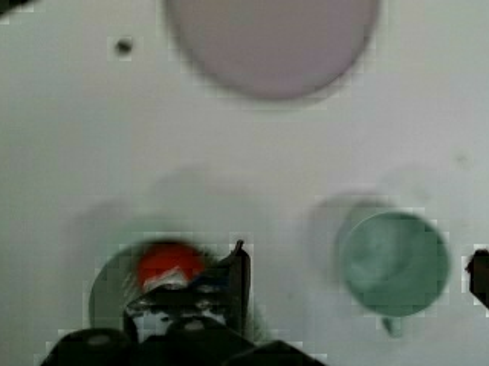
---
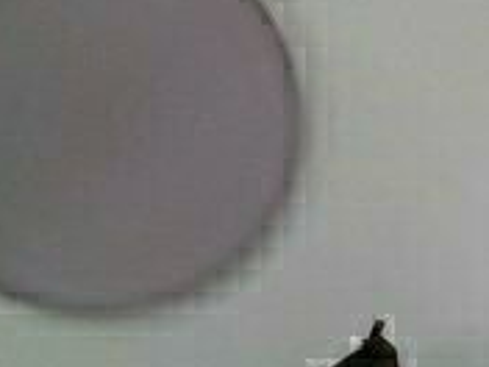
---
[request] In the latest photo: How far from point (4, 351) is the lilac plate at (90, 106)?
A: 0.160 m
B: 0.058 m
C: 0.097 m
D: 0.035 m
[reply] A
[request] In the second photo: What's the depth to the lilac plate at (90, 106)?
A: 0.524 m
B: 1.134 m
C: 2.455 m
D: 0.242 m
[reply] A
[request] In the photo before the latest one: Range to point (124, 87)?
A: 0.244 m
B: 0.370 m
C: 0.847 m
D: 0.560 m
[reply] D
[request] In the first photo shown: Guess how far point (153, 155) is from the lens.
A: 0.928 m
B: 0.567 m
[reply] B
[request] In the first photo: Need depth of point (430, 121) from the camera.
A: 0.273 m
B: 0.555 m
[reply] B
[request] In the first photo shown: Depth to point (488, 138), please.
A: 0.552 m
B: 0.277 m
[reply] A
